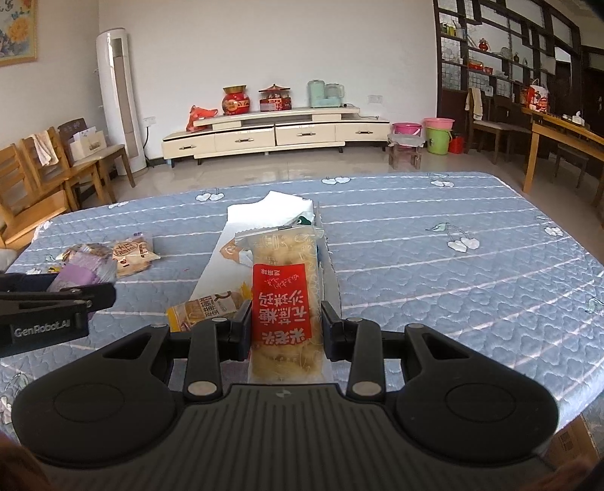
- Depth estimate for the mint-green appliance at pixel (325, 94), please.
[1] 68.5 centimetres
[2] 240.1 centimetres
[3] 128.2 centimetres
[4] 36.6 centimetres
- [2] 240.1 centimetres
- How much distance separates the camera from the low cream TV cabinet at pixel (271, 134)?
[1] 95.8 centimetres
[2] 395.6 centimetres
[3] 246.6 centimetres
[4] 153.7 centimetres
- [3] 246.6 centimetres
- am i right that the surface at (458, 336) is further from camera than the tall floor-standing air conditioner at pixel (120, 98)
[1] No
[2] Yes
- [1] No
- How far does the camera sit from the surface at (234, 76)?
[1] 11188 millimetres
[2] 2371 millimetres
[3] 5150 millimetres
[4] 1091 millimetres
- [2] 2371 millimetres
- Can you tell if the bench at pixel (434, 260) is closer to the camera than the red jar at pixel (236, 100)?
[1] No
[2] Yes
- [2] Yes
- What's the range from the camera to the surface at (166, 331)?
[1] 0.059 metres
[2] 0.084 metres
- [2] 0.084 metres
